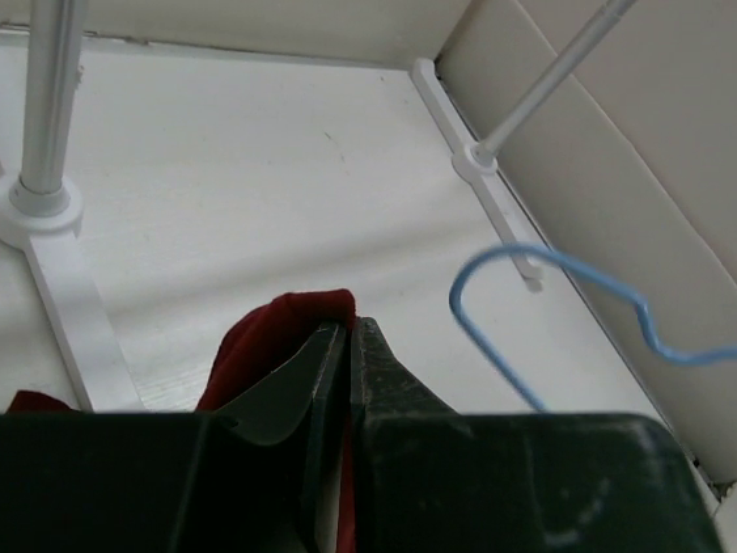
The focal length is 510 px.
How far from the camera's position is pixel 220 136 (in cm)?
50.9

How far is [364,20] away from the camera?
67.9 cm

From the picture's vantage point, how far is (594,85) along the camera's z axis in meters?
0.679

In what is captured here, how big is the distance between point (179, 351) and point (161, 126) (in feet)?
0.743

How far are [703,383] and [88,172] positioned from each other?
73.6 centimetres

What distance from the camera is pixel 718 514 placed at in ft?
1.954

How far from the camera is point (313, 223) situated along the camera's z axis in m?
0.513

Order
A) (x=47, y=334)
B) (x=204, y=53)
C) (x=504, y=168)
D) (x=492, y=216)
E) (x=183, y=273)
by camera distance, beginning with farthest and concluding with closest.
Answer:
1. (x=504, y=168)
2. (x=492, y=216)
3. (x=204, y=53)
4. (x=183, y=273)
5. (x=47, y=334)

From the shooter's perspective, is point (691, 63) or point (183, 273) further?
point (691, 63)

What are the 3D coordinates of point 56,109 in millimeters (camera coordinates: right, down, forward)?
(-178, -95, 288)

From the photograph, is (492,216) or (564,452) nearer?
(564,452)

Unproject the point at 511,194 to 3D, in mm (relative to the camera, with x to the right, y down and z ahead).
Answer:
(214, -123, 767)

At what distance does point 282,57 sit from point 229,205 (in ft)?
0.873

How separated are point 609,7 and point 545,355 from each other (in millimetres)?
373

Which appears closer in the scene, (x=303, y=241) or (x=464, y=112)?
(x=303, y=241)

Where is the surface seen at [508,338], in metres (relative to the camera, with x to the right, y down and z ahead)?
(0.157, 0.069, 0.573)

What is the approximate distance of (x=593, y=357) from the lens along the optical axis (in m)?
0.637

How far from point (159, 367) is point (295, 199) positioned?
22.0 centimetres

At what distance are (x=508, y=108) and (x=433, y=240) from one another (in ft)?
1.018

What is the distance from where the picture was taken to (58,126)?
30.0 cm

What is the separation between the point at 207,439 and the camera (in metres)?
0.039

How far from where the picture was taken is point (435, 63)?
0.847 m

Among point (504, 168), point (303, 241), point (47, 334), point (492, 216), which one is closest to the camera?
point (47, 334)
